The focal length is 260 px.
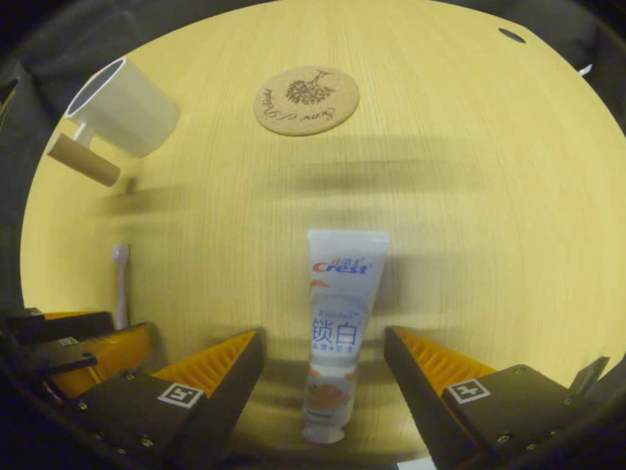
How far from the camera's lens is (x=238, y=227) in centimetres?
17.4

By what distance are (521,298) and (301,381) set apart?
0.569ft

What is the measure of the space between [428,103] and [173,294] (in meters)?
0.278

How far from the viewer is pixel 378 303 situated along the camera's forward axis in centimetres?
15.1

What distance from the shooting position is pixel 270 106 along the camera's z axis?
0.190 metres

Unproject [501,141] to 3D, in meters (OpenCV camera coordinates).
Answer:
(0.160, -0.089, 0.153)

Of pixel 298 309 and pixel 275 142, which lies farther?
pixel 275 142

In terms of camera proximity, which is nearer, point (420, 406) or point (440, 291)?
point (420, 406)

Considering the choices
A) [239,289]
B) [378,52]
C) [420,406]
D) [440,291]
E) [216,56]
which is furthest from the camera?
[216,56]

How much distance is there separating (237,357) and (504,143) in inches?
10.33

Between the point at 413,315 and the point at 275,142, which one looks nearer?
the point at 413,315

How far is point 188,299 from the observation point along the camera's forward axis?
0.558ft

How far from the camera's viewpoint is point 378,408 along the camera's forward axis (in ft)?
0.443

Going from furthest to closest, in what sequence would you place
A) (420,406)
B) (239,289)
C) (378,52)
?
(378,52) → (239,289) → (420,406)

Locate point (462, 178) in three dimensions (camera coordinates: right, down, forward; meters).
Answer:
(0.109, -0.046, 0.155)

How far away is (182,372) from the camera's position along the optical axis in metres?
0.091

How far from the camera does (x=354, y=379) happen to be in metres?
0.128

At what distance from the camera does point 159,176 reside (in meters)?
0.197

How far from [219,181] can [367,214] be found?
0.117 meters

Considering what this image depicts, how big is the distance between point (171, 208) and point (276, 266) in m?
0.109

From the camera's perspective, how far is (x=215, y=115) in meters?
0.200

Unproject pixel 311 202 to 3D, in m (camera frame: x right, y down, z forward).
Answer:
(-0.001, -0.025, 0.169)

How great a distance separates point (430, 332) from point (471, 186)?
0.120 metres
